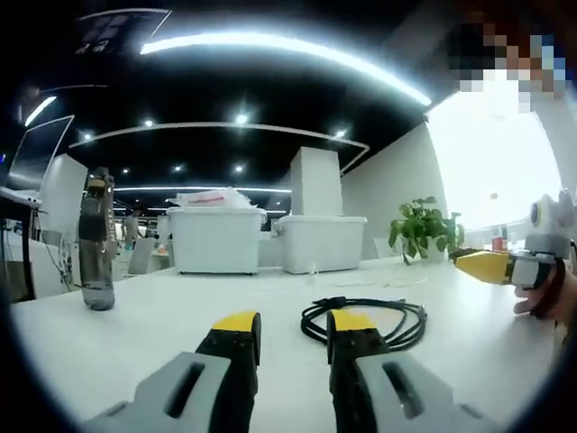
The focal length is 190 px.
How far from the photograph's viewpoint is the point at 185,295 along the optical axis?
37.5 centimetres

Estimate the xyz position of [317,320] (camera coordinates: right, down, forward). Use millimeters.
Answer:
(35, 154, 262)

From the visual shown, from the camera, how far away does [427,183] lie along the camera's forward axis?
2.30m

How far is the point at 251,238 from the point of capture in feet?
2.53

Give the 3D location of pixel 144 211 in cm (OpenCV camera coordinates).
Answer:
(-491.3, -27.8, 480.4)

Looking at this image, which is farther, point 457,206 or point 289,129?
point 289,129

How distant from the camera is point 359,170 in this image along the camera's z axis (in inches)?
164.54

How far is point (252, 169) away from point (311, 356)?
4722mm

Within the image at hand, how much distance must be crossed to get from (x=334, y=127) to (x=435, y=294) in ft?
10.82

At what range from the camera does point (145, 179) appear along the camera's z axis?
160.24 inches

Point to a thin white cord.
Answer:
(347, 285)

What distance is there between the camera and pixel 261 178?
5.02 metres

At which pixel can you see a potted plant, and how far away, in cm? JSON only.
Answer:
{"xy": [422, 227], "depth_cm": 73.7}

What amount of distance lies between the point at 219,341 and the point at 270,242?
3.636 feet

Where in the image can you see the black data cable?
[407, 339]

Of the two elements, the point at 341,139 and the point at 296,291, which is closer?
the point at 296,291

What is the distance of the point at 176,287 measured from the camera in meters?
0.44

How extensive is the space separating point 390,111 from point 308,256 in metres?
2.97

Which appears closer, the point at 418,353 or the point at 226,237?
the point at 418,353

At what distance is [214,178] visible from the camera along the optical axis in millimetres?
4731

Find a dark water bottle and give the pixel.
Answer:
[96, 239]
